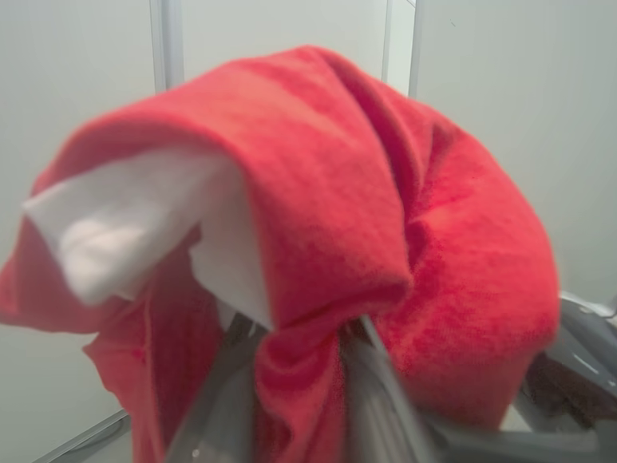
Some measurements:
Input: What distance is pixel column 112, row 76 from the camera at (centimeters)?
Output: 66.0 centimeters.
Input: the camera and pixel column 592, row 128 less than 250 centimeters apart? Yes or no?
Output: Yes.
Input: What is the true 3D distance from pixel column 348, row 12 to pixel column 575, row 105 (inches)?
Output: 29.7 inches.
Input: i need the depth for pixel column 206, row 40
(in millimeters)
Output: 816 millimeters.
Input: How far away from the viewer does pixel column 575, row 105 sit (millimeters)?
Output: 1063 millimeters.
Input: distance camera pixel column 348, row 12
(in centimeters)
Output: 130.1 centimeters.
